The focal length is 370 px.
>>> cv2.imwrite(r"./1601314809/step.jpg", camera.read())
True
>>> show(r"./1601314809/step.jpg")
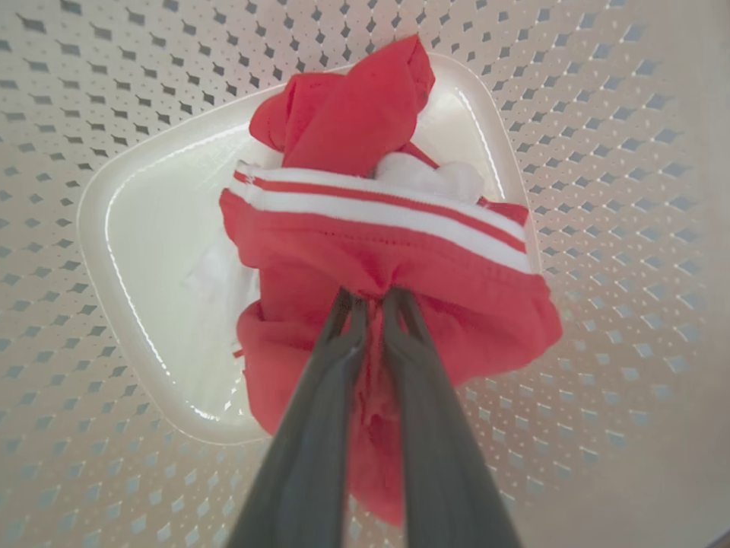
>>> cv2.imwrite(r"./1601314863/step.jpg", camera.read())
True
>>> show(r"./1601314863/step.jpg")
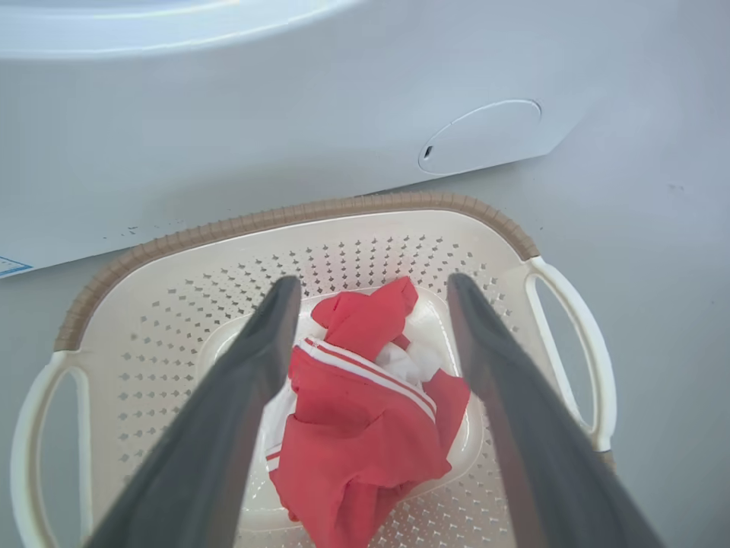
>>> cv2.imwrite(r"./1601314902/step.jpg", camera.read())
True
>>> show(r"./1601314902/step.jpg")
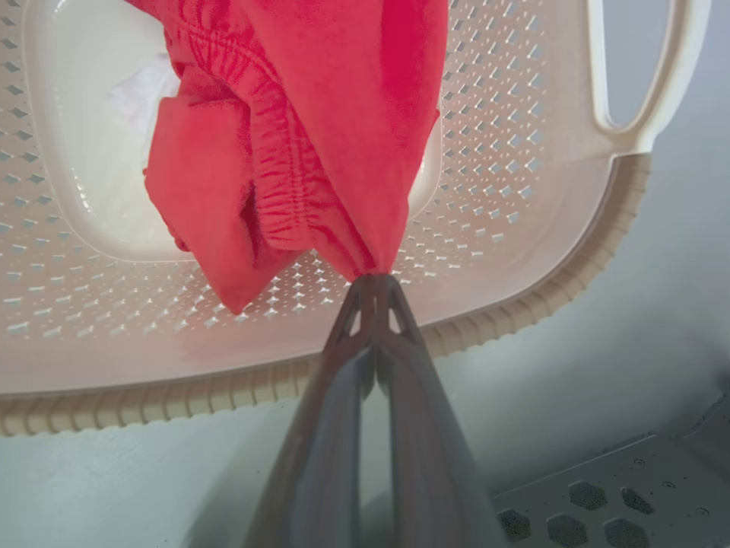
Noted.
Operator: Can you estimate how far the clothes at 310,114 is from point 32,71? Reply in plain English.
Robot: 184 millimeters
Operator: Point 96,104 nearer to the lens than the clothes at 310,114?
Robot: no
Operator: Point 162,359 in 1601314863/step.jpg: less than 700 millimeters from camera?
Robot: yes
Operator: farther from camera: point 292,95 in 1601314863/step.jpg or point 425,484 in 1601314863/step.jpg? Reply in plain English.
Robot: Point 425,484 in 1601314863/step.jpg is farther.
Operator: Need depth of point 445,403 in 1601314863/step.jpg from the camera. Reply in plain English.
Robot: 339 millimeters, roughly.
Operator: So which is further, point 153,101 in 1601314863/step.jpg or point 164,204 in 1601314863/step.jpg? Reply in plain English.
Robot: Probably point 164,204 in 1601314863/step.jpg.
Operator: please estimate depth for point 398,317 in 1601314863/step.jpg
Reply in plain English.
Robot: That's 345 millimeters.
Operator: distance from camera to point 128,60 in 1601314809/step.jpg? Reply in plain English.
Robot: The depth is 146 millimeters.
